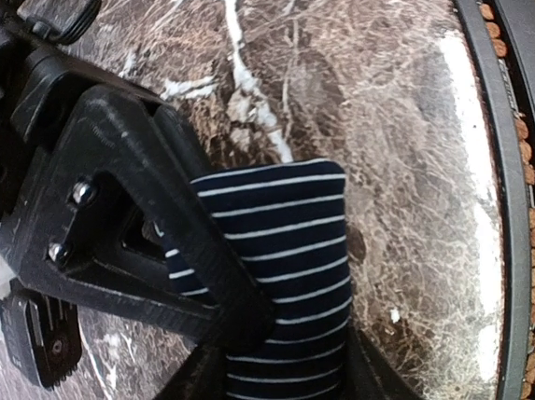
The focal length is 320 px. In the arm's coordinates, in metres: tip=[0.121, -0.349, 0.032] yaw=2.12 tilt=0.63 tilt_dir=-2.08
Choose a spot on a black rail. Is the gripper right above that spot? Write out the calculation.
Black rail: at (511, 139)
Where the gripper would land: (285, 347)
Offset right in the picture: about 0.080 m
Offset up in the picture: about 0.066 m
Picture right, in the arm's axes = (cos(yaw), sin(yaw)) = (cos(2.12), sin(2.12)) = (-0.522, 0.853)
Picture up, in the arm's axes = (-sin(yaw), cos(yaw)) = (-0.853, -0.522)
Move = offset right * picture right + offset up * picture up = 0.080 * (-0.522, 0.853) + 0.066 * (-0.853, -0.522) = (-0.098, 0.034) m
Target = tip + move = (0.121, -0.349) + (-0.098, 0.034) = (0.023, -0.315) m
Length of the move = sqrt((-0.098)^2 + 0.034^2) = 0.104 m
Lined up (within 0.02 m)? 0.104 >= 0.02, so no
